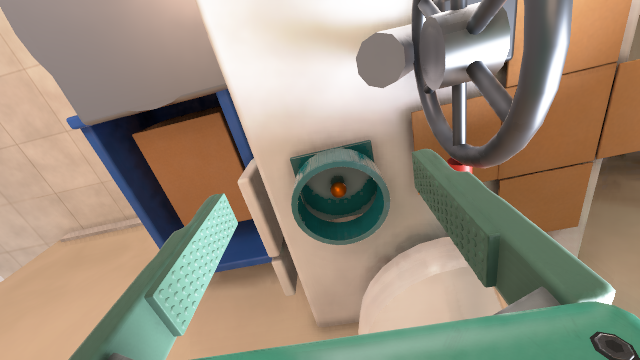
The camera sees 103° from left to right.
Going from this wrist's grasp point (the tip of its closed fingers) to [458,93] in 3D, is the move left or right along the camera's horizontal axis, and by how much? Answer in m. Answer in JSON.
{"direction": "right", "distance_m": 0.118}

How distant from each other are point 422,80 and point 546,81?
0.568 ft

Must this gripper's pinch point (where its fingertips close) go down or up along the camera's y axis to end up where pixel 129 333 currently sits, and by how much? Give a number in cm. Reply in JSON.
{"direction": "down", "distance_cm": 4.0}

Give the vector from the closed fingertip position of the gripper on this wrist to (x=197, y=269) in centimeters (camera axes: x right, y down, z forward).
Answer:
(-5.1, 3.2, -3.6)

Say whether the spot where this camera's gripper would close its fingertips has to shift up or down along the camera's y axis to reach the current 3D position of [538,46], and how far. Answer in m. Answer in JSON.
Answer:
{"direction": "up", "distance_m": 0.070}

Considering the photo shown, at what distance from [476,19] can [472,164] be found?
0.341 feet

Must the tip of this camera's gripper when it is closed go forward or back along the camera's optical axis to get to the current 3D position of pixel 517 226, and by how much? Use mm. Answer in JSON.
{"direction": "back", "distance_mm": 74}

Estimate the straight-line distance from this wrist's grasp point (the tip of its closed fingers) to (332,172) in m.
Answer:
0.324

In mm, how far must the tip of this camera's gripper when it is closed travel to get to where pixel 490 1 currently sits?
151

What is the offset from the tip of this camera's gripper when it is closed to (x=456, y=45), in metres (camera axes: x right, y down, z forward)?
(0.097, -0.101, 0.037)

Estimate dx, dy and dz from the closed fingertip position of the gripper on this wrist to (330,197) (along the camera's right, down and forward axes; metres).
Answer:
(0.021, 0.027, 0.345)

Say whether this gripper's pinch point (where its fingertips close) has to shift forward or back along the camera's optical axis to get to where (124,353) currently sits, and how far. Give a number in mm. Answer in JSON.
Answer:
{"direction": "back", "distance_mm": 71}

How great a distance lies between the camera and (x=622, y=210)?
774 mm

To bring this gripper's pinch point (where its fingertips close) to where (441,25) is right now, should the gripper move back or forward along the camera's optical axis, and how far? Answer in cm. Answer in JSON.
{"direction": "forward", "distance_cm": 3.9}

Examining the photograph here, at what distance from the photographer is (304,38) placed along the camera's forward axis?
382 mm

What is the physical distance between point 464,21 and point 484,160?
0.100 m

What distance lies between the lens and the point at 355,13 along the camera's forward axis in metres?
0.368

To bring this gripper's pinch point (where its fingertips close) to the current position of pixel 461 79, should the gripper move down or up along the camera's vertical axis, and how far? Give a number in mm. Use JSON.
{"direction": "up", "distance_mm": 84}

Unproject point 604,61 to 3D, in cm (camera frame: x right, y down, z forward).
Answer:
(41.2, -17.2, 37.5)

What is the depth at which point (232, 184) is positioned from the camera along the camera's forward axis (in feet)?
2.529
